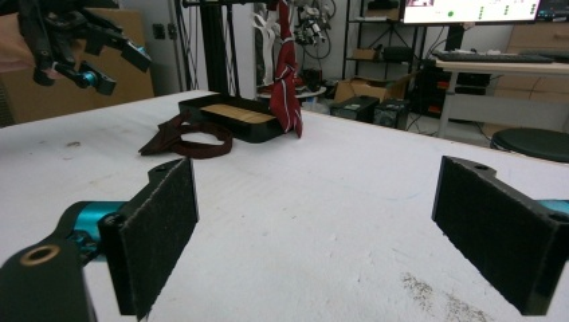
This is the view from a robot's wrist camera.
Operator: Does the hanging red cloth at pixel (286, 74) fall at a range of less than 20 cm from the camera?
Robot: No.
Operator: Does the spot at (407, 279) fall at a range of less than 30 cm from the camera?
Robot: Yes.
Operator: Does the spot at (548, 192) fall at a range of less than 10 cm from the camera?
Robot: No.
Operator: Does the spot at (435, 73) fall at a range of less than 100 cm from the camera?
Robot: No.
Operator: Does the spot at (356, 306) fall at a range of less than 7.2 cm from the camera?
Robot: No.
